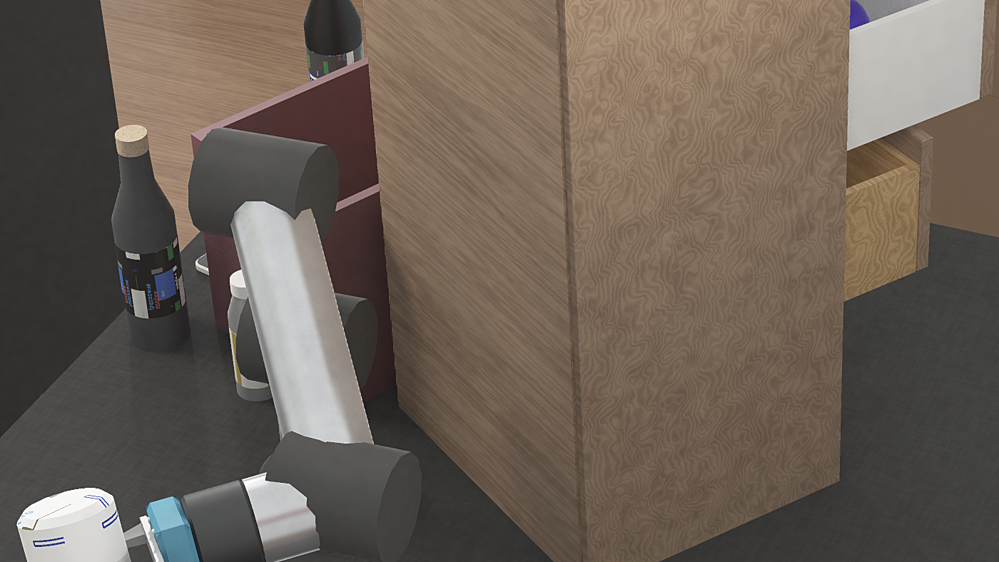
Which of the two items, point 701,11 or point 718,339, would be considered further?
point 718,339

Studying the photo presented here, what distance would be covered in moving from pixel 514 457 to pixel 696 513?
6.49 inches

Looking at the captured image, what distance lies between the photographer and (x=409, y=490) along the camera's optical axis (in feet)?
7.232

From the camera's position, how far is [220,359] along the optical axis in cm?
278.4

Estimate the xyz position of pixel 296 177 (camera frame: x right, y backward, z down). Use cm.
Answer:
(-16.2, -230.0, -8.2)

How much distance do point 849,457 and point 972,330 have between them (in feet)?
0.757

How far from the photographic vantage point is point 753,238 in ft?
7.797

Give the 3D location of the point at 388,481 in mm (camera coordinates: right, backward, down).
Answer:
(-83, -2157, 149)

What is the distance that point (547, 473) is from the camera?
2.461m

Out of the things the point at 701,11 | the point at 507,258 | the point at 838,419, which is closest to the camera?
the point at 701,11

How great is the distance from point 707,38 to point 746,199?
0.167 metres

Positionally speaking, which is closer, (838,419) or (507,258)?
(507,258)

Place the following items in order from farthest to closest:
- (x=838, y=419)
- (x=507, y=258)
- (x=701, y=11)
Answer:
(x=838, y=419) > (x=507, y=258) > (x=701, y=11)

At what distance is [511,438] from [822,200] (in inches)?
13.53

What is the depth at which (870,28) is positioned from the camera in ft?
7.781

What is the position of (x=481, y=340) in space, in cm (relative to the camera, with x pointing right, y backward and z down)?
(-1.6, -248.8, 5.1)

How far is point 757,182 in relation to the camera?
2348mm

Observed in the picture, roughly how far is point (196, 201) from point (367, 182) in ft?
1.793

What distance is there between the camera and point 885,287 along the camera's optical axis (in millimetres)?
2826

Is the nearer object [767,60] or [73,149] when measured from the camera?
[767,60]

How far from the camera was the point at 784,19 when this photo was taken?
7.468 ft

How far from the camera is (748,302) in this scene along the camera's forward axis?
241.0cm

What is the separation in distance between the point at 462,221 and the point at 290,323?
0.801ft
